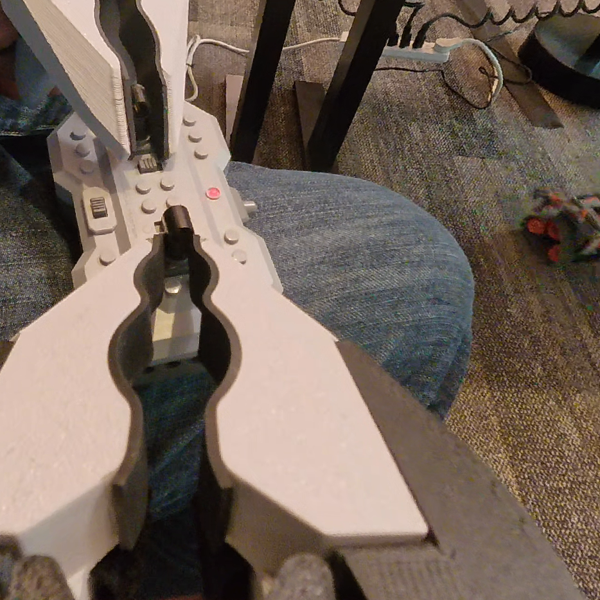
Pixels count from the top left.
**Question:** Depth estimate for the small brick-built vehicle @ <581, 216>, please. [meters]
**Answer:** Approximately 1.236 meters

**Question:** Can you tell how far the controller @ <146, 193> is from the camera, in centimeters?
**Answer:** Approximately 16.0 centimeters

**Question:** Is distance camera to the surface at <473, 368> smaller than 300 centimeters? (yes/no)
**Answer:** Yes

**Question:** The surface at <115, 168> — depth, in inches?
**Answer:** Approximately 6.4 inches

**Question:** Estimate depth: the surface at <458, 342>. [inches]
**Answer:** Approximately 11.0 inches

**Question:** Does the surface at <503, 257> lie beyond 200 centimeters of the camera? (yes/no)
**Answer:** No

